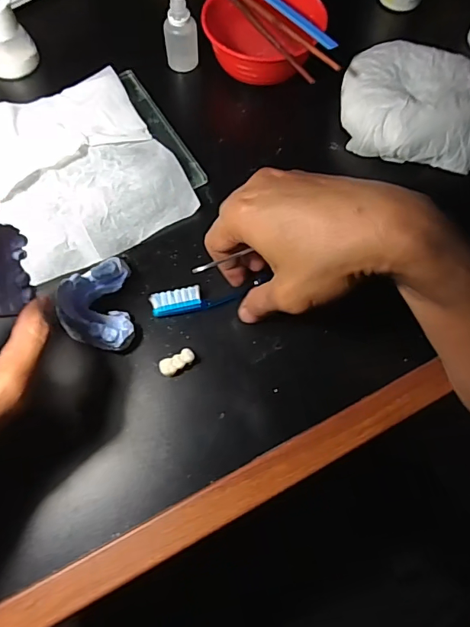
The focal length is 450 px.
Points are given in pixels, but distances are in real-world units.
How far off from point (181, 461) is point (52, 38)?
18.37 inches

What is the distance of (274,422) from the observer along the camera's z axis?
1.028 ft

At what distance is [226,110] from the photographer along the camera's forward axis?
45.3cm

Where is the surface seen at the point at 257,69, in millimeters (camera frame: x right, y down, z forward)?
(20, -219, 386)

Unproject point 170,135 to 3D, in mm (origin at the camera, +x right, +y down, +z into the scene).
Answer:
(-58, -160, 389)

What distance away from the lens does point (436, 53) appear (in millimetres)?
387

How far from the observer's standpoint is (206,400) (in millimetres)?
317

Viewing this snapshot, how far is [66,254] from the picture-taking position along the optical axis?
34.2 centimetres

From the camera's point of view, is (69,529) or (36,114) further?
(36,114)

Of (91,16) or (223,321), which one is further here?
(91,16)

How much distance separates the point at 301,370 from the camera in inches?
13.18

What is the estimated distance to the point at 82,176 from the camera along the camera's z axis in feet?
1.186

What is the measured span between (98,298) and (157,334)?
0.171ft

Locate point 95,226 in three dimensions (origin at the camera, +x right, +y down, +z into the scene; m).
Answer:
(-0.110, -0.068, 0.346)

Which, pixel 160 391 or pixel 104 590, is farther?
pixel 160 391

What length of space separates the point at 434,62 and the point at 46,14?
0.401 m

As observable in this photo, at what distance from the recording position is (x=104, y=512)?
292 millimetres

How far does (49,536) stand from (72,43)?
1.617 feet

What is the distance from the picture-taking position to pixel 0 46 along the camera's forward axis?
40.8 cm

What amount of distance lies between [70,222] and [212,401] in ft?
0.585

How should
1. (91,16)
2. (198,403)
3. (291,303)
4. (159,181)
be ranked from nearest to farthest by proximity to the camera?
(291,303) < (198,403) < (159,181) < (91,16)

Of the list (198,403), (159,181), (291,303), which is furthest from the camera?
(159,181)

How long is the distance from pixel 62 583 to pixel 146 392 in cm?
11.7
